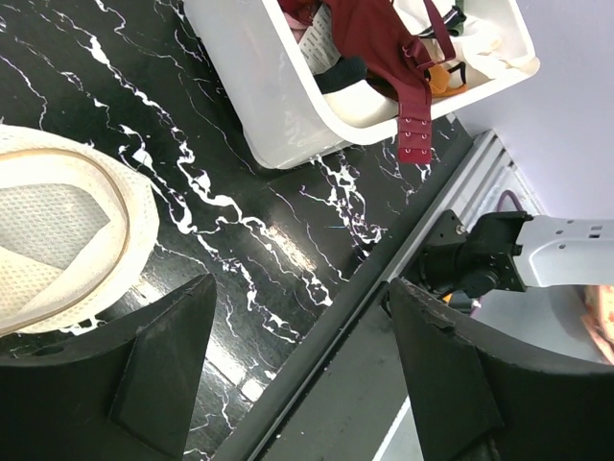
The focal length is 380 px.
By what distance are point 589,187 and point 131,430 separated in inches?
30.32

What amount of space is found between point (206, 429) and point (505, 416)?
0.350 meters

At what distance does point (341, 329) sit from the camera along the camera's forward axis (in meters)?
0.454

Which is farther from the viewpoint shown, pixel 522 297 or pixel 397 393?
pixel 522 297

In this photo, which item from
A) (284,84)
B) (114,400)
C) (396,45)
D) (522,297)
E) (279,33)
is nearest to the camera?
(114,400)

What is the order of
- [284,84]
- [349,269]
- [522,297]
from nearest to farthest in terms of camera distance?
[284,84], [349,269], [522,297]

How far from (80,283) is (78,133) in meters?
0.150

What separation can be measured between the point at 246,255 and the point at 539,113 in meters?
0.537

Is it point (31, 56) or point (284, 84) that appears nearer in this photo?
point (284, 84)

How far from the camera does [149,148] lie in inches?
14.47

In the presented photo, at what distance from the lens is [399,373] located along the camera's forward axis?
18.60 inches

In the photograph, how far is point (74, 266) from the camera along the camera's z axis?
288mm

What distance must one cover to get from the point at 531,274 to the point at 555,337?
1.266 feet

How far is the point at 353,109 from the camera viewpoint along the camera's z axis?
0.989 ft

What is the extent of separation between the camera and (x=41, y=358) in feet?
0.215

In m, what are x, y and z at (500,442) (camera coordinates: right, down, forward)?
(0.036, 0.039, 0.069)

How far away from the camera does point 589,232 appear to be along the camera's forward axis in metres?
0.329

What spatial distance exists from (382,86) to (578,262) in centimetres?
23.8

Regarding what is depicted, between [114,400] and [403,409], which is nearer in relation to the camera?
[114,400]

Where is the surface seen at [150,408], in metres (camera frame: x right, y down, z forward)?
(-0.039, 0.043, 0.092)

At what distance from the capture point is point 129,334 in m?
0.086

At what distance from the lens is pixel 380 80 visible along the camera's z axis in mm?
312

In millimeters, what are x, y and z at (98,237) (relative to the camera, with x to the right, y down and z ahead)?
(-168, 3, 297)
